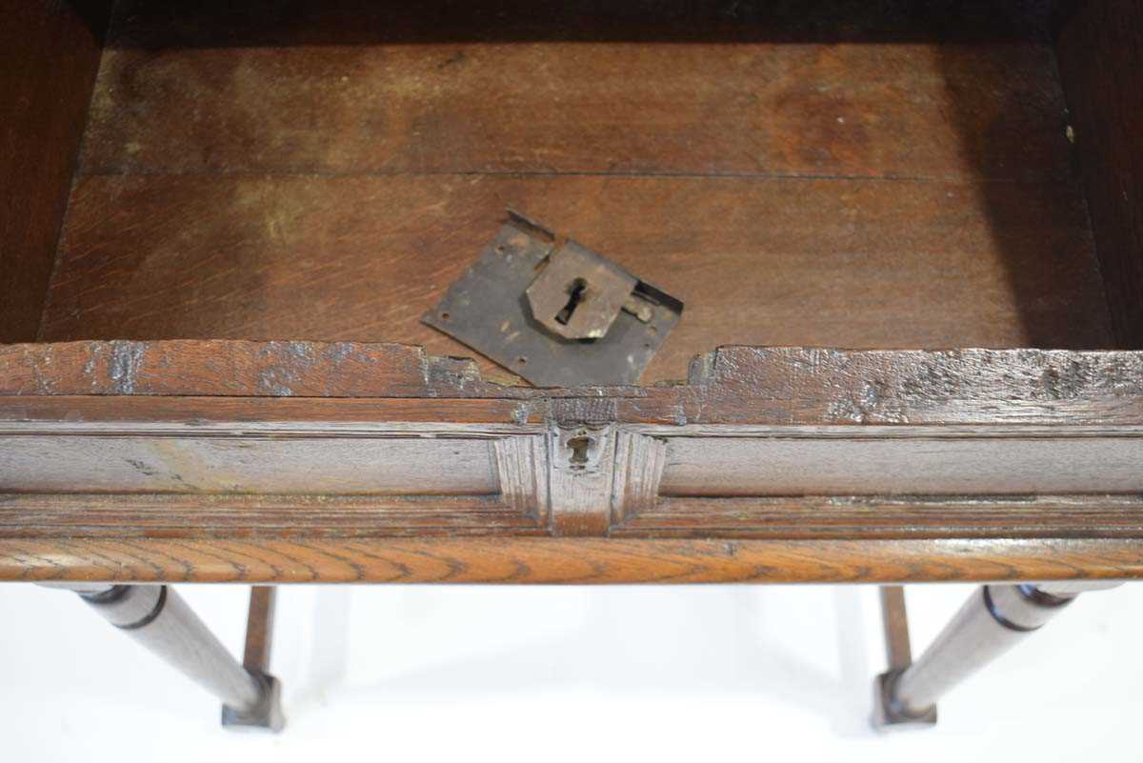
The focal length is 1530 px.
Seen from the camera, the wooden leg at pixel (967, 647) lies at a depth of 0.934 m.
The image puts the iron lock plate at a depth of 0.940 m.
